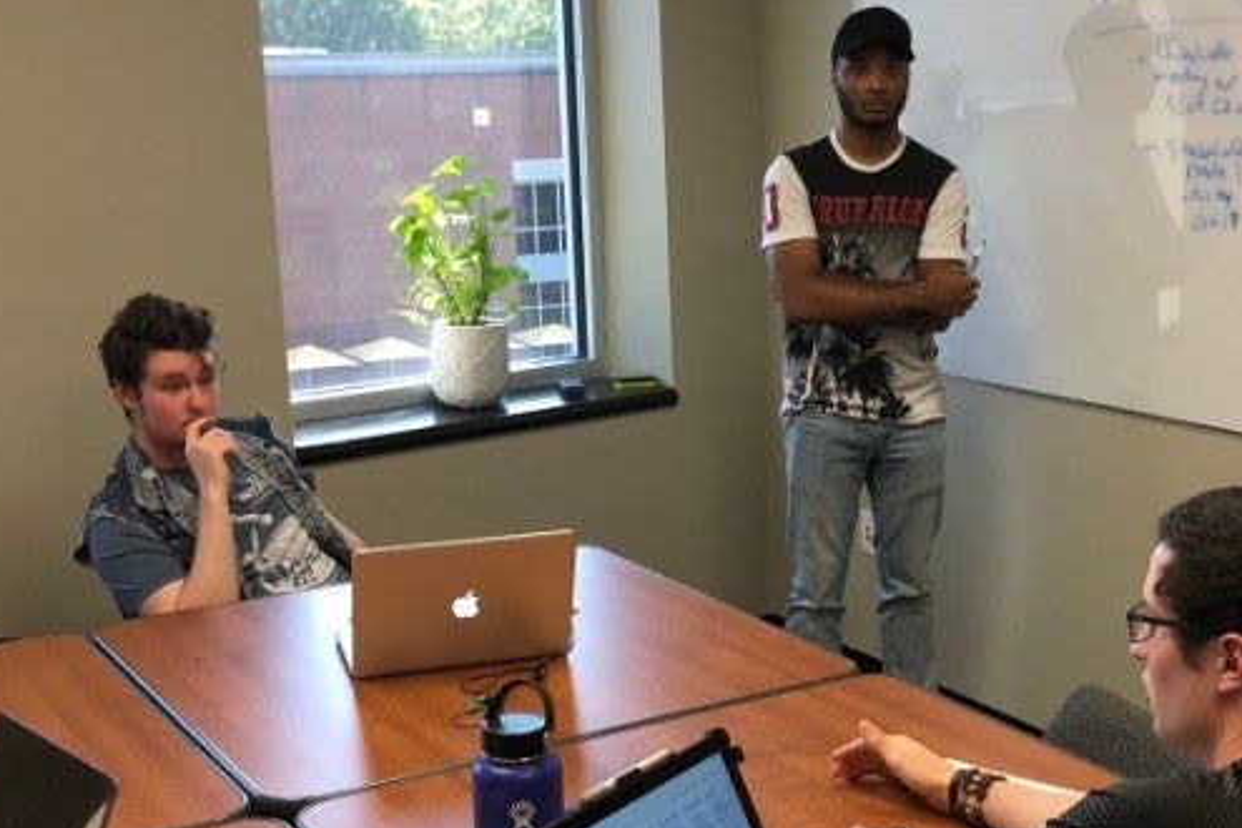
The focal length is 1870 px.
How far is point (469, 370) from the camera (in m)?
4.664
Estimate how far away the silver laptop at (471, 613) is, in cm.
266.0
